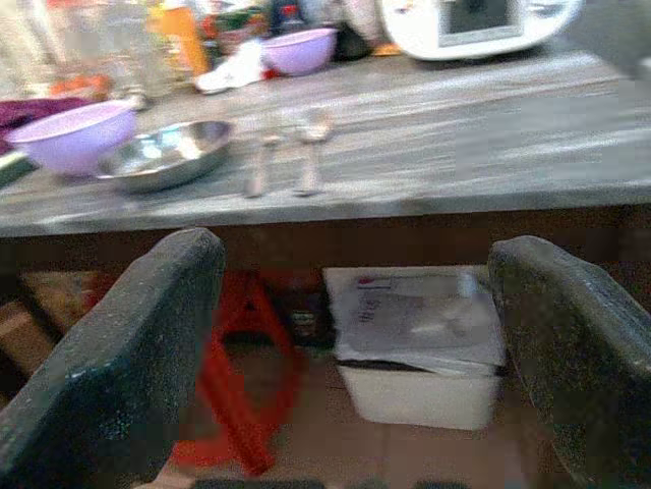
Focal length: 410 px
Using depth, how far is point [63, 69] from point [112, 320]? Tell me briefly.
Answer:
~125.8 cm
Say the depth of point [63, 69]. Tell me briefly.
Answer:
Point [63, 69] sits about 105.3 cm away.
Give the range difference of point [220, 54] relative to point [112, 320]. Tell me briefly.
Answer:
It's 78.5 cm farther away.
